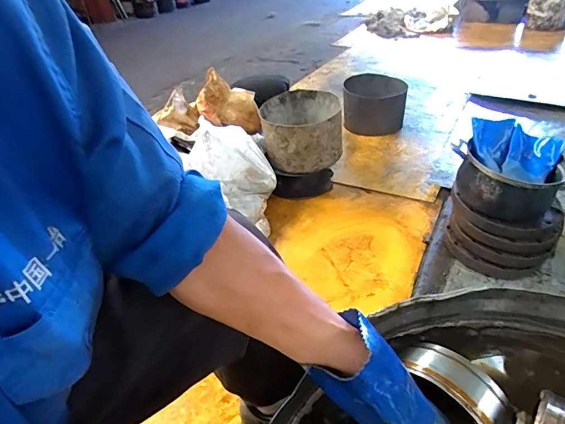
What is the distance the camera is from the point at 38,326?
24.2cm

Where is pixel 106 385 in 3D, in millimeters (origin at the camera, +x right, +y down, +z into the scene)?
(-201, 199, 452)

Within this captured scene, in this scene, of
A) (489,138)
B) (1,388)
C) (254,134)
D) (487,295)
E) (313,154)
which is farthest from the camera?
(254,134)

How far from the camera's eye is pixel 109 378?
1.469 feet

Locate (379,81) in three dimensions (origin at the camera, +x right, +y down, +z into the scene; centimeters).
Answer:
(43.2, -57.7, 175.1)

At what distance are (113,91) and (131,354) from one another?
11.31 inches

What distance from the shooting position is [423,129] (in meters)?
1.786

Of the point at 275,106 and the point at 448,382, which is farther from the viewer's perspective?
the point at 275,106

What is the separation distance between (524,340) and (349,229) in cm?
76.7

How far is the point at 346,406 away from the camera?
377 mm

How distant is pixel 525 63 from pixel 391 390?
2.597m

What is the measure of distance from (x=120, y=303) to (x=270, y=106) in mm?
1155

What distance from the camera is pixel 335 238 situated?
1.251m

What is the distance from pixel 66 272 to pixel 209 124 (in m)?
0.988

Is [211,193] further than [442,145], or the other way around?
[442,145]

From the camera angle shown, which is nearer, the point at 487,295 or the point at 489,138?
the point at 487,295

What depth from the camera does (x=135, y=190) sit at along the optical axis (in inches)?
12.68

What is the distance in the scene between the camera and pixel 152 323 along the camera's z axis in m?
0.436

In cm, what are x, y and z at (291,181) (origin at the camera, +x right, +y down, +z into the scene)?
(3.4, -11.2, 147.7)

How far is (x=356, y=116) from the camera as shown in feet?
5.560

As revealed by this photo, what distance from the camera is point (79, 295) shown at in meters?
0.284

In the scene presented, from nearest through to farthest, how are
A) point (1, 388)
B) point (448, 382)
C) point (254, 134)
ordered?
point (1, 388) < point (448, 382) < point (254, 134)

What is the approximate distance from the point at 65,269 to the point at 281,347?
21.2 cm
